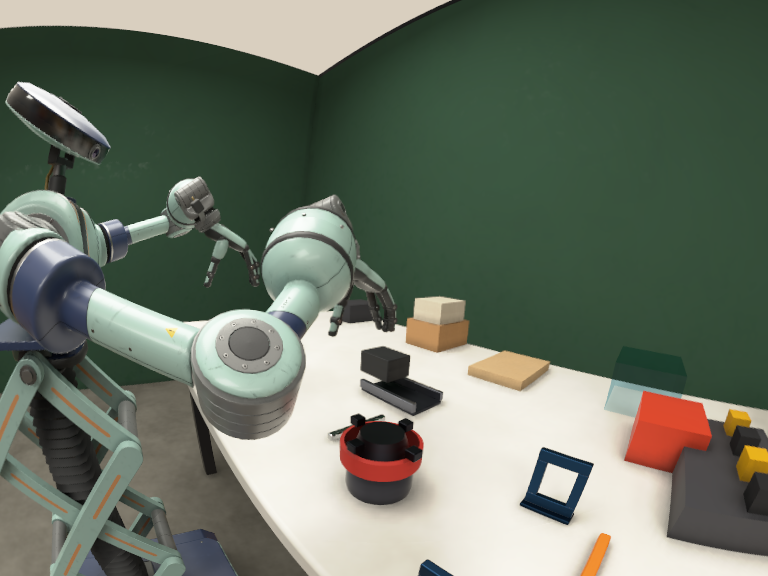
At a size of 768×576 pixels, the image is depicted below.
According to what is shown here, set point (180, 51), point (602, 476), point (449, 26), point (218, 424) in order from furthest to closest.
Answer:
point (180, 51)
point (449, 26)
point (602, 476)
point (218, 424)

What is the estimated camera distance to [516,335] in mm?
1518

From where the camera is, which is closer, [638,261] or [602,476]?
[602,476]

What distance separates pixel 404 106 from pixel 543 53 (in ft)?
3.386

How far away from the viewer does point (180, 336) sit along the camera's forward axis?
0.762 ft

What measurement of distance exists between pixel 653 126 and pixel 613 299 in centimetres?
80.3

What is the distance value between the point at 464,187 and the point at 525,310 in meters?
0.751

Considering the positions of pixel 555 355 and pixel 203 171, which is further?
pixel 203 171

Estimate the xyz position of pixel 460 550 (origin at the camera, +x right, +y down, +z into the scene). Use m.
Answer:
(0.094, 0.322, 0.299)

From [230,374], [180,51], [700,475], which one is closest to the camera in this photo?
[230,374]

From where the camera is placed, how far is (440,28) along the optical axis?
1726 millimetres

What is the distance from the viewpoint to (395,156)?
209.7cm

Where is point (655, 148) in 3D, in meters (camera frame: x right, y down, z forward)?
(1.162, -0.597, 0.951)

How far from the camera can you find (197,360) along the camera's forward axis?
8.28 inches

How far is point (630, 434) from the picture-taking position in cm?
52.3

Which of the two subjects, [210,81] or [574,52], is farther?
[210,81]

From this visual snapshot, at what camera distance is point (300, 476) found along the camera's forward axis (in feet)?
1.428

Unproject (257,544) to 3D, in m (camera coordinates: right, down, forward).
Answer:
(-0.500, 1.014, 0.931)

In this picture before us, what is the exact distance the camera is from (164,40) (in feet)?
5.702

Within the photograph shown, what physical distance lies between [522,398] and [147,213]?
8.814ft

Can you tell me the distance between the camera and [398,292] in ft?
6.945

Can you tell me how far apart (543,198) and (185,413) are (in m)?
2.534

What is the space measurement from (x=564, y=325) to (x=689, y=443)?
3.398ft
